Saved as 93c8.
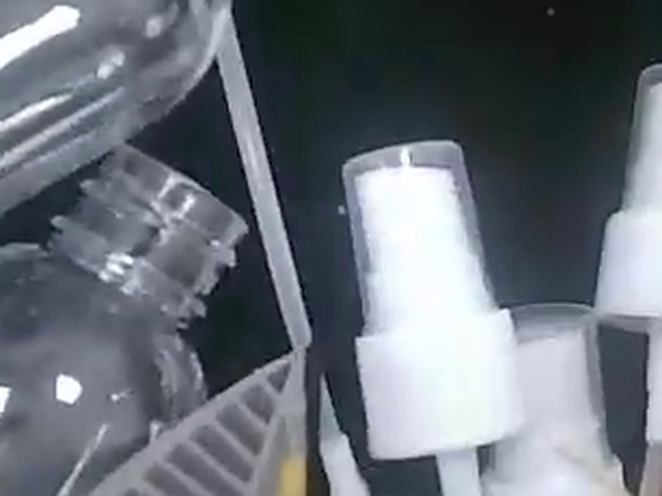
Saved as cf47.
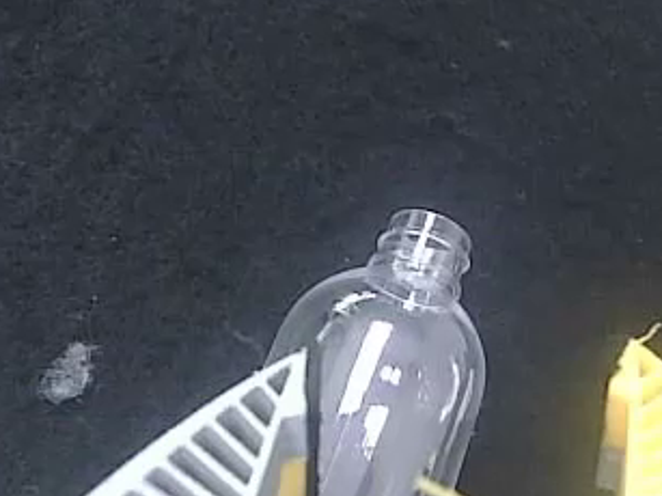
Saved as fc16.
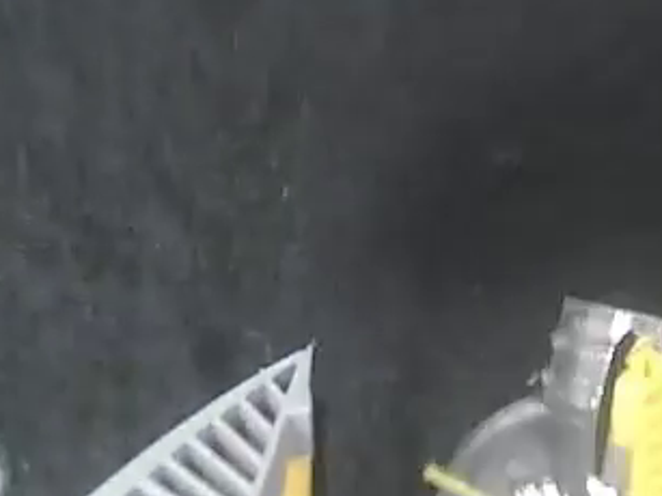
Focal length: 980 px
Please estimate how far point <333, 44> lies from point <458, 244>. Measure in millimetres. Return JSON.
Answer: {"result_mm": 34}
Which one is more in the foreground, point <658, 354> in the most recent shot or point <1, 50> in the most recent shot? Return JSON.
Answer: {"result": "point <658, 354> in the most recent shot"}
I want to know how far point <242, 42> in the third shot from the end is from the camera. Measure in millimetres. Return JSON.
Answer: {"result_mm": 148}
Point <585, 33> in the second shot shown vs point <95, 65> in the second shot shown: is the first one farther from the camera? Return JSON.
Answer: {"result": true}
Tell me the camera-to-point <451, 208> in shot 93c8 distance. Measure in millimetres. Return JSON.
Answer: {"result_mm": 133}
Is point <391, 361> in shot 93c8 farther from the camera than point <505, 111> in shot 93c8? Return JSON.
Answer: {"result": false}
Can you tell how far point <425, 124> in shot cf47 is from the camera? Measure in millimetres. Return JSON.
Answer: {"result_mm": 243}
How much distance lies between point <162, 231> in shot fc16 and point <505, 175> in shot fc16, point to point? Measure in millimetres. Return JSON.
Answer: {"result_mm": 51}
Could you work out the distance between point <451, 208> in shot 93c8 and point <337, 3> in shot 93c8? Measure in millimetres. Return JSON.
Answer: {"result_mm": 39}
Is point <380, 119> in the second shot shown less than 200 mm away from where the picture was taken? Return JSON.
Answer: {"result": false}
